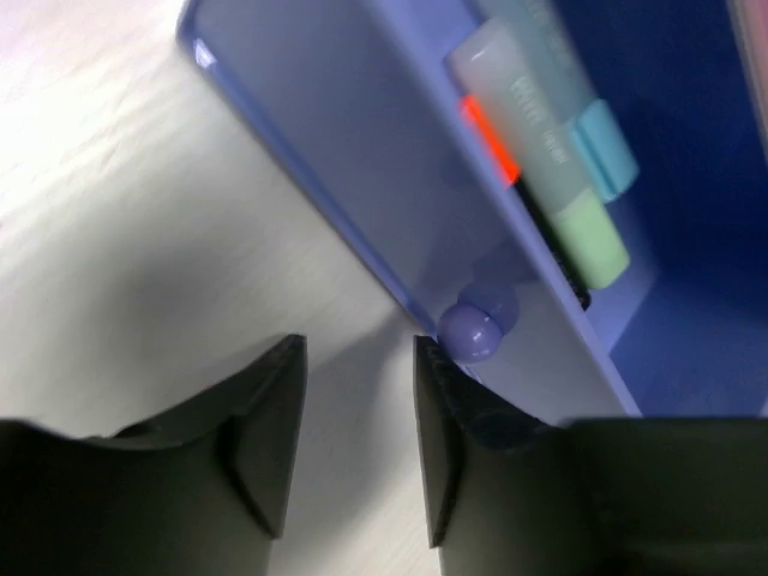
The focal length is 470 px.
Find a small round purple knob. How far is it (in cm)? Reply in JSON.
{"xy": [471, 336], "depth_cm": 13.4}
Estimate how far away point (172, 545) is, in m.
0.061
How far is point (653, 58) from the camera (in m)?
0.169
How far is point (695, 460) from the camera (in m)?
0.032
